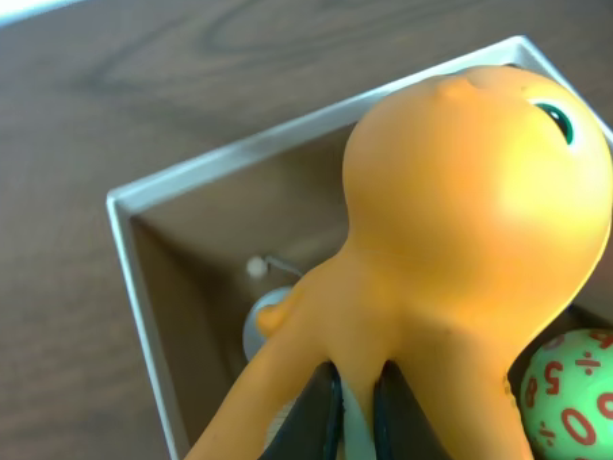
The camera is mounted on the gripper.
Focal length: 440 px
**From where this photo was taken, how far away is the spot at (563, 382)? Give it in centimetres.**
About 16.2 cm.

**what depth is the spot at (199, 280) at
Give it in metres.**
About 0.246 m.

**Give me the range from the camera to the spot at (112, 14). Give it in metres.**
About 0.389 m.

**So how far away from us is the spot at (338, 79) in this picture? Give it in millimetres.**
About 326 mm.

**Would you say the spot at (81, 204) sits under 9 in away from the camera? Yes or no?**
No.

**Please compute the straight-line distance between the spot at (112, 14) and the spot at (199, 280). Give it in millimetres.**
About 276 mm.

